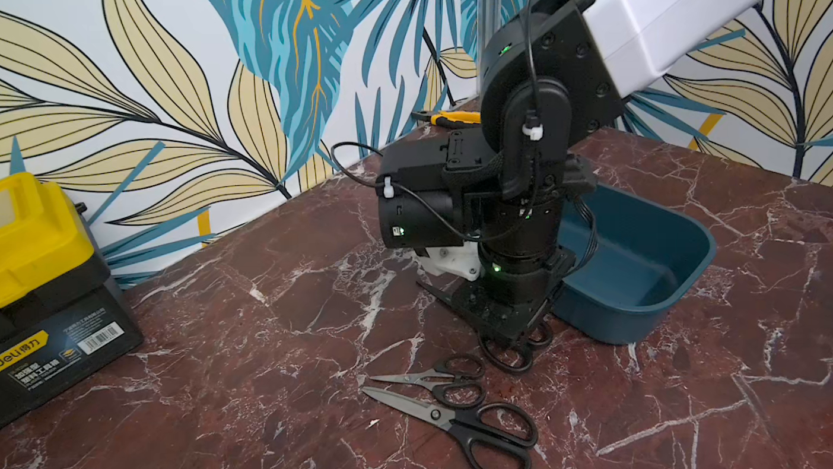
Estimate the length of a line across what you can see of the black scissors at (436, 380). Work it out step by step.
Real size ≈ 10.8 cm
Opposite edges: (373, 380), (479, 380)
Size in pixels = 479 - 373 = 106 px
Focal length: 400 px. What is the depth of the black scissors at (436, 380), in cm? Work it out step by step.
Depth = focal length * real size / size in pixels = 400 * 10.8 / 106 = 40.8 cm
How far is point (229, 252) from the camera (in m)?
0.607
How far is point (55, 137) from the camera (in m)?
0.485
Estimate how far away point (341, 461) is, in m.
0.363
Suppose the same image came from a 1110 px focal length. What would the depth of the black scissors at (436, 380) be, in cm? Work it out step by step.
Depth = focal length * real size / size in pixels = 1110 * 10.8 / 106 = 113.1 cm
